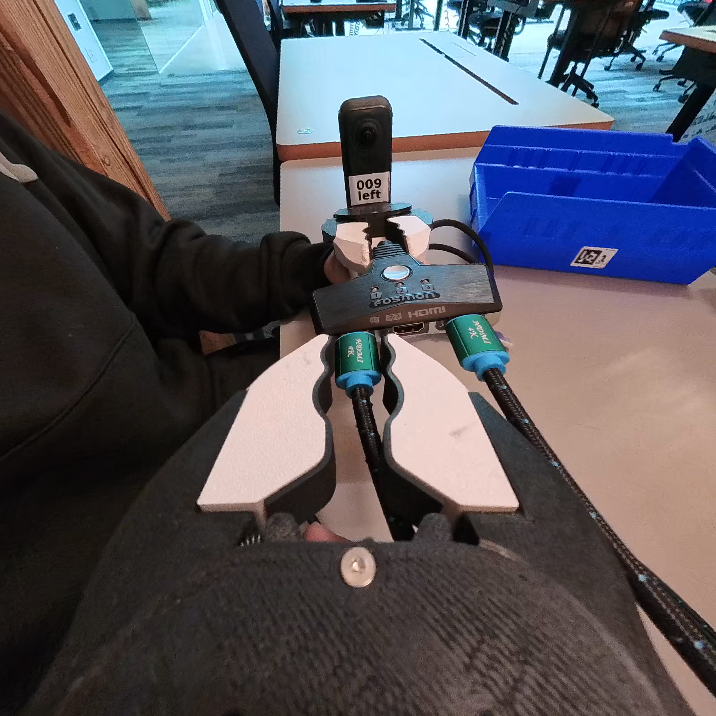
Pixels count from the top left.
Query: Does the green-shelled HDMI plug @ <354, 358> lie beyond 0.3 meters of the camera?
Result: No
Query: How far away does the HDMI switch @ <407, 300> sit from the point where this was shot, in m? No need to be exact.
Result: About 0.15 meters from the camera.
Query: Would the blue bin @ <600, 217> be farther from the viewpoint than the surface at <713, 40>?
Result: No
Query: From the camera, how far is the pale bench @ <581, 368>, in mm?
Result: It's roughly 320 millimeters from the lens.
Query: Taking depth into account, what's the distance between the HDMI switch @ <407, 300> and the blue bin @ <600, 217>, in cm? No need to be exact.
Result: It comes to 34 centimeters.
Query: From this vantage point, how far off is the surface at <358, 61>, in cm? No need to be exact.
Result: Around 105 centimeters.
